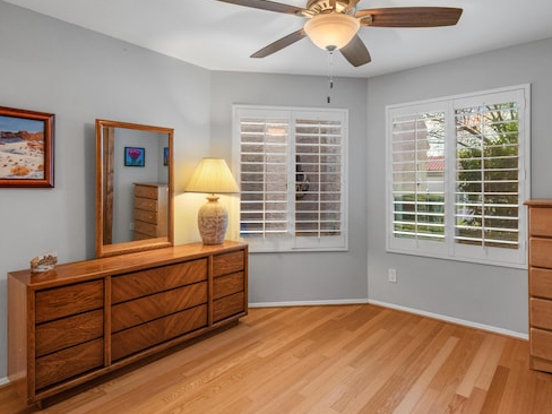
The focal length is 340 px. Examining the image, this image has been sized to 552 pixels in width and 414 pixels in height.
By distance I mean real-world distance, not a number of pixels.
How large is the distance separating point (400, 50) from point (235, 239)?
2.34 meters

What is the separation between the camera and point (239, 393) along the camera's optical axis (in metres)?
2.13

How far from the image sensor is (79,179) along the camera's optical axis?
2609 millimetres

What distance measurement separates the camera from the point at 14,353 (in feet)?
7.08

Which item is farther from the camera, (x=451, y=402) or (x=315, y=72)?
(x=315, y=72)

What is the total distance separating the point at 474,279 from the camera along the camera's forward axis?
2.97m

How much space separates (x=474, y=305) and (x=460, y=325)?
22cm

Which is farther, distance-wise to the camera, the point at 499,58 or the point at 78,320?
the point at 499,58

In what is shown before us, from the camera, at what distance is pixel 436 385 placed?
214cm

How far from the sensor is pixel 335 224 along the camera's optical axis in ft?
11.8

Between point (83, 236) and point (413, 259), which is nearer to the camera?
point (83, 236)

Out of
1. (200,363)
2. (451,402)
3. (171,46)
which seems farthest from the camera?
(171,46)

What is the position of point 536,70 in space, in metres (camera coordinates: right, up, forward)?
(2.11, 1.10, 2.64)

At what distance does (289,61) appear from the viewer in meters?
3.14

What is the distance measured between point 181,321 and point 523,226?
113 inches

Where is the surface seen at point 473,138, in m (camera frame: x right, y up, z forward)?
(1.76, 0.61, 2.93)

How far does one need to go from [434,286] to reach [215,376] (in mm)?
2179

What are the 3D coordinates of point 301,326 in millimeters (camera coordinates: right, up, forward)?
(239, -1094, 3096)

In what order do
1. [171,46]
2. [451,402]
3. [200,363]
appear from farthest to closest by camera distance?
[171,46] → [200,363] → [451,402]

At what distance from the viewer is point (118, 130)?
2.74 meters

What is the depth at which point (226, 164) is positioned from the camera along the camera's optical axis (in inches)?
135

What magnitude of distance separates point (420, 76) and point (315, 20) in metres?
2.04

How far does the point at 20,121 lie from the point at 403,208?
10.5 ft
